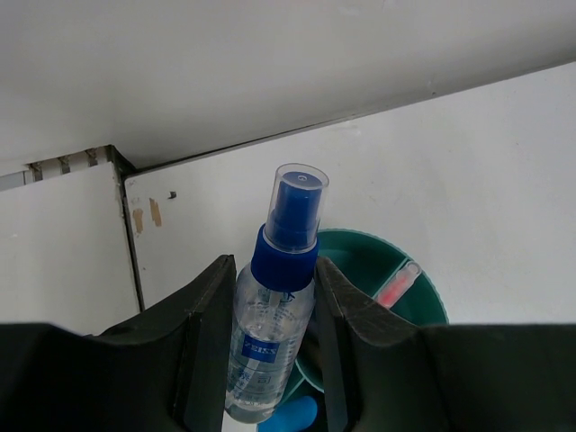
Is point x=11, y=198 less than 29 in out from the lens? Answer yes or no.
Yes
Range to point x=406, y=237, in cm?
34 cm
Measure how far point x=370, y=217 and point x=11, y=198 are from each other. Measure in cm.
37 cm
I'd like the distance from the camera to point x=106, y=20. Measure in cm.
24 cm
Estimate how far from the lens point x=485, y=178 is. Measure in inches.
14 in
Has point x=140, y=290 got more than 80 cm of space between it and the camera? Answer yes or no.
No
